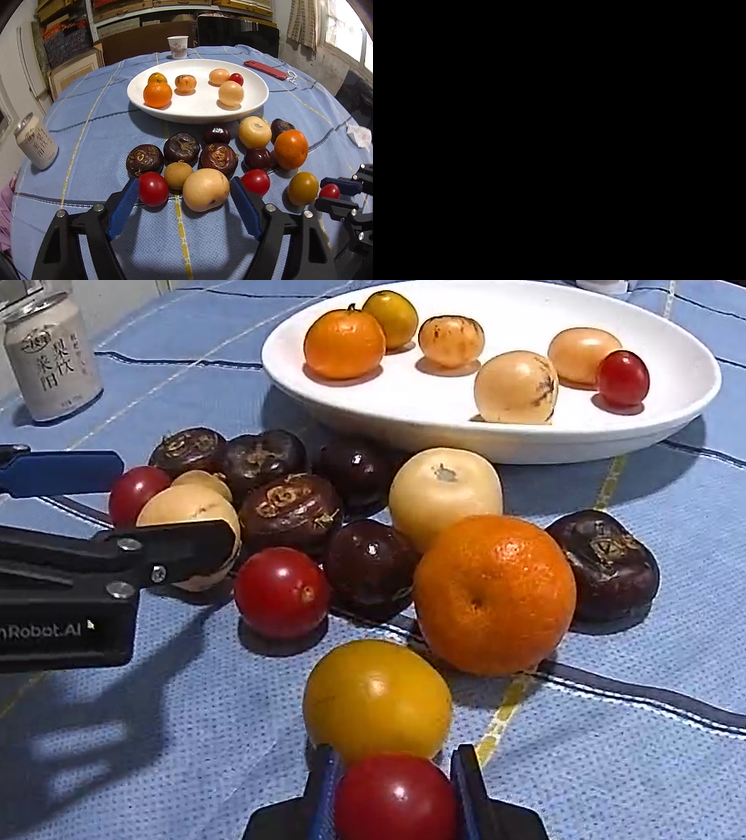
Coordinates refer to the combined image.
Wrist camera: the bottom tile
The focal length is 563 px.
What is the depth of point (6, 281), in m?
0.95
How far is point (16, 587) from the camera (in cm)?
11.3
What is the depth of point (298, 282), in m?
0.52
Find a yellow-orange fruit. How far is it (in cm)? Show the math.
Location: (378, 699)
Edge pixels: (302, 704), (451, 695)
Size in pixels = √((451 - 302)² + (704 - 695)²) = 149 px
Real size ≈ 3.7 cm
Depth = focal length × real size / size in pixels = 563 × 3.7 / 149 = 14.0 cm
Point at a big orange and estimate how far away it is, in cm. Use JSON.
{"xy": [495, 593], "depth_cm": 14.6}
